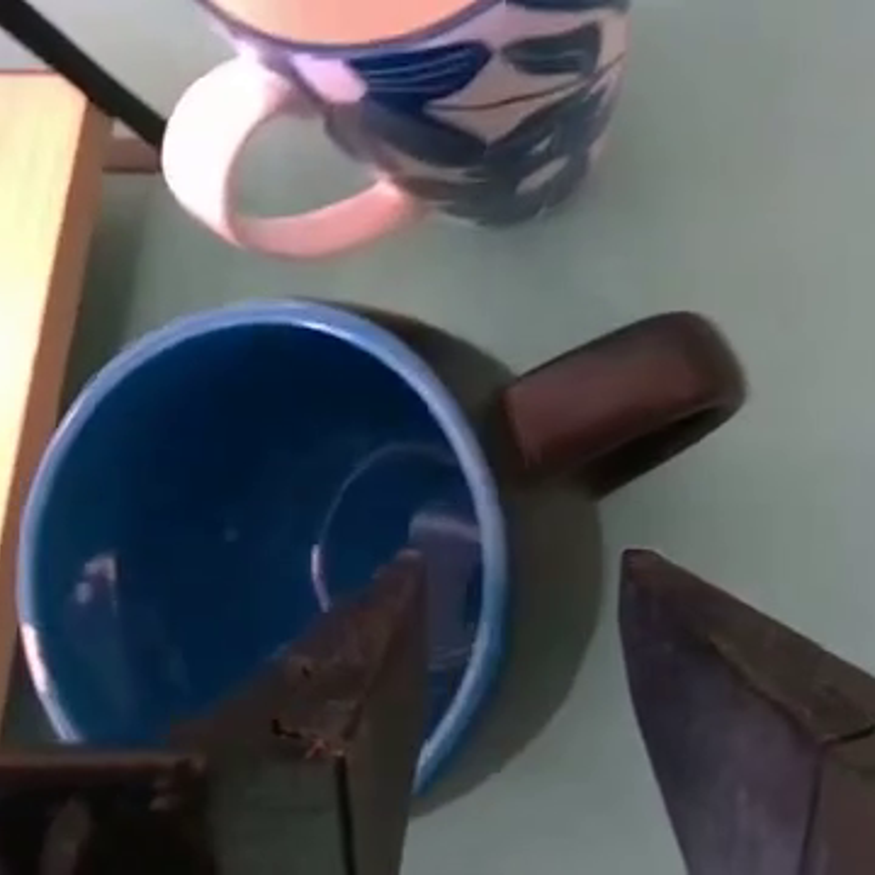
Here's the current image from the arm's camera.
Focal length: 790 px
### Is pulling the handle located at <239, 96> to the right in the photo a way to move it away from the leaf-patterned mug located at <455, 86>?
1: no
2: yes
1

### Which is horizontally closer to the image's left edge, the handle located at <239, 96> or the leaf-patterned mug located at <455, 86>?
1: the handle
2: the leaf-patterned mug
1

